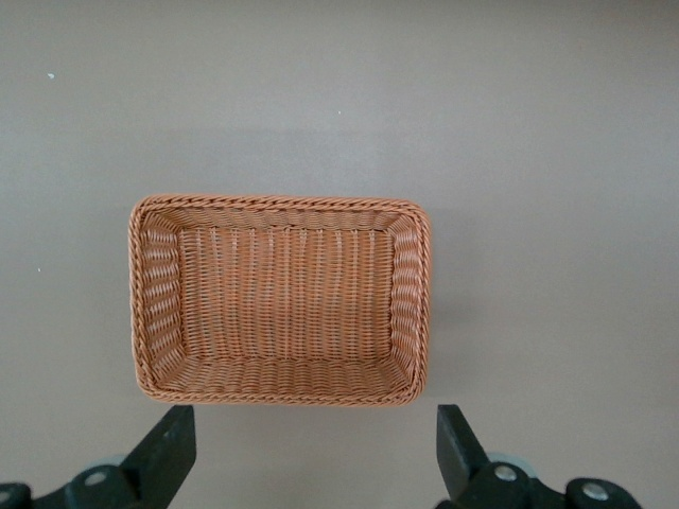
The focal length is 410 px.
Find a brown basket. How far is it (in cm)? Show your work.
Location: (276, 202)
Edge pixels: (131, 298), (429, 302)
Size in pixels = √((429 − 131)² + (302 − 298)²) = 298 px
Real size ≈ 33.6 cm
Depth = focal length × real size ÷ size in pixels = 410 × 33.6 ÷ 298 = 46.2 cm
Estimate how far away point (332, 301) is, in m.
0.53
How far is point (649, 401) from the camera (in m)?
0.55
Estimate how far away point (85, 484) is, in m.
0.10
